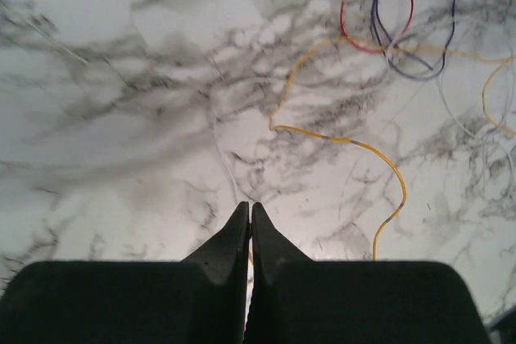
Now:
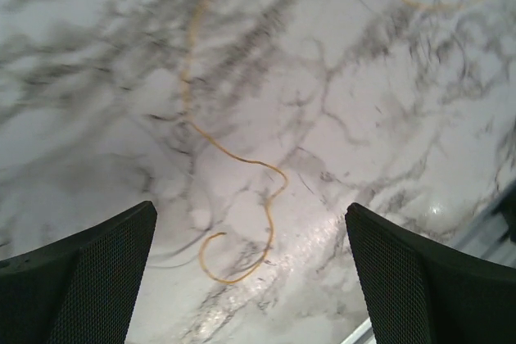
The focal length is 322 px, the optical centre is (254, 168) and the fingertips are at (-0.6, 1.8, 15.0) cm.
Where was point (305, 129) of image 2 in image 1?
[364, 206]
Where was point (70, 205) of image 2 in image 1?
[128, 222]
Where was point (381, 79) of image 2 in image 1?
[439, 178]
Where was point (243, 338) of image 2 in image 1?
out of view
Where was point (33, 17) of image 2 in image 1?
[154, 21]
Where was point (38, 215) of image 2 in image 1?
[94, 223]
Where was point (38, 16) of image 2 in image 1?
[159, 22]
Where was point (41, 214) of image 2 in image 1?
[97, 222]
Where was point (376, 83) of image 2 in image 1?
[434, 181]
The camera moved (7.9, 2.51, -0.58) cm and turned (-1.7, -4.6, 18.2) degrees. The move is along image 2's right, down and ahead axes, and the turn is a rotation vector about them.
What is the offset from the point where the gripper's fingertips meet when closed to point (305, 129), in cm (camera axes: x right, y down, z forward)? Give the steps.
In image 1: (364, 206)
Lens distortion: small
Corrected for the turn = (364, 206) rotated by (1.7, 4.6, -18.2) degrees = (398, 156)
Shift in x = 398 - 305 = 93 px
Pixels from centre = 398 - 254 = 144 px
Depth = (focal length * move right - pixels from centre * move ahead) / shift = (322 * 7.9 - 144 * (-0.58)) / 93 = (2543.8 - (-83.52)) / 93 = 2627.32 / 93 = 28.3 cm
Right of the camera = (x - centre x) * depth / focal length = (305 - 254) * 28.3 / 322 = 4.5 cm
Down from the camera = (y - centre y) * depth / focal length = (129 - 168) * 28.3 / 322 = -3.4 cm
Offset = (right, down, depth) - fingertips = (4.5, -3.4, 28.3) - (-0.6, 1.8, 15.0) = (5.1, -5.2, 13.3) cm
Between the fingers? no
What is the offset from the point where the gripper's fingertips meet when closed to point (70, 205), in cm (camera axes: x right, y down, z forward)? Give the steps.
In image 1: (128, 222)
Lens distortion: small
Corrected for the turn = (128, 222) rotated by (1.7, 4.6, -18.2) degrees = (178, 243)
Shift in x = 178 - 70 = 108 px
Pixels from centre = 178 - 254 = -76 px
Depth = (focal length * move right - pixels from centre * move ahead) / shift = (322 * 7.9 - (-76) * (-0.58)) / 108 = (2543.8 - 44.08) / 108 = 2499.72 / 108 = 23.1 cm
Right of the camera = (x - centre x) * depth / focal length = (70 - 254) * 23.1 / 322 = -13.2 cm
Down from the camera = (y - centre y) * depth / focal length = (205 - 168) * 23.1 / 322 = 2.7 cm
Offset = (right, down, depth) - fingertips = (-13.2, 2.7, 23.1) - (-0.6, 1.8, 15.0) = (-12.6, 0.9, 8.1) cm
Between the fingers? no
